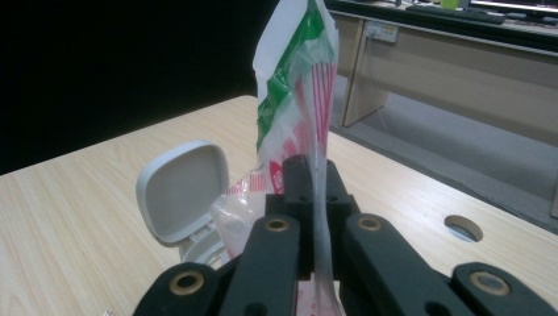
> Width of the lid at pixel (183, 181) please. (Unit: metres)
0.07 m
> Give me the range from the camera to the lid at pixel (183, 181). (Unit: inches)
8 in
